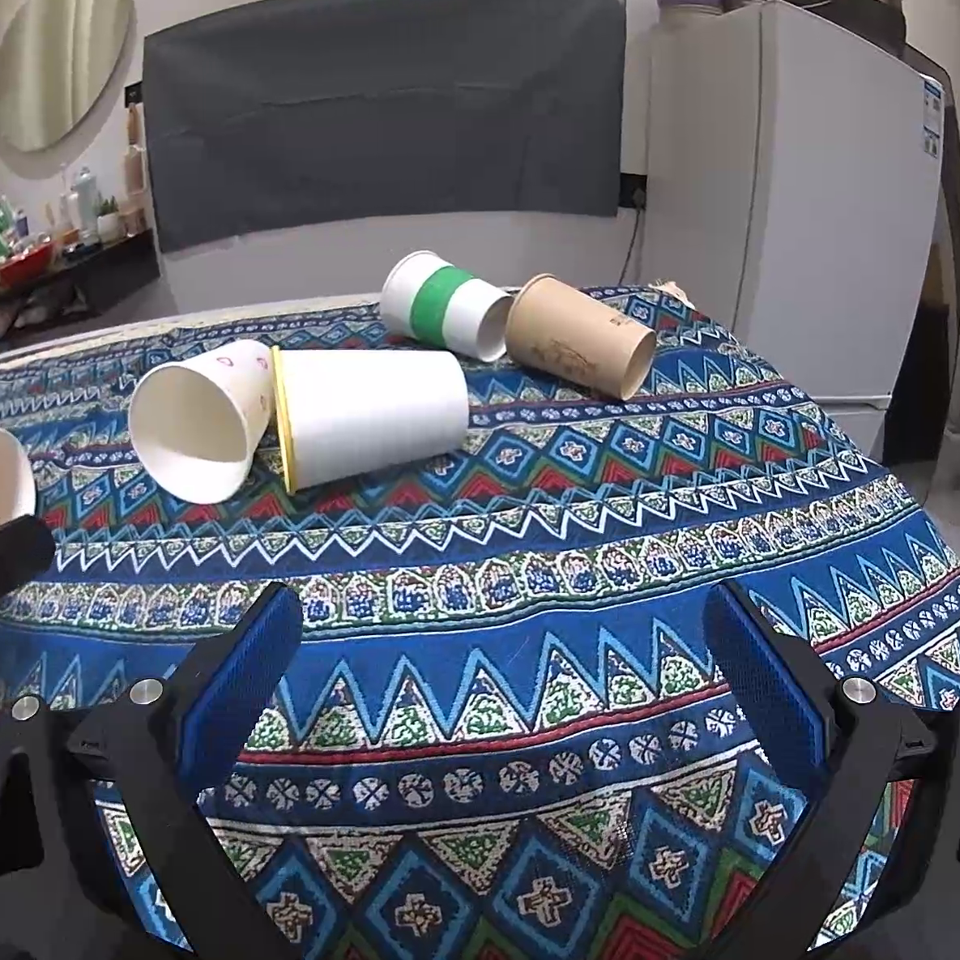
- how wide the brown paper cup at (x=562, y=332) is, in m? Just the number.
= 0.056
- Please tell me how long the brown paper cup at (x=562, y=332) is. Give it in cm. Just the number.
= 9.9
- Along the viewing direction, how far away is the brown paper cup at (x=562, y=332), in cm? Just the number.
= 31.2
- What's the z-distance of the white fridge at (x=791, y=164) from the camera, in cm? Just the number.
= 58.4
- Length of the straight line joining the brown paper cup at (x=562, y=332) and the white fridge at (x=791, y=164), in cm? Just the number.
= 61.6
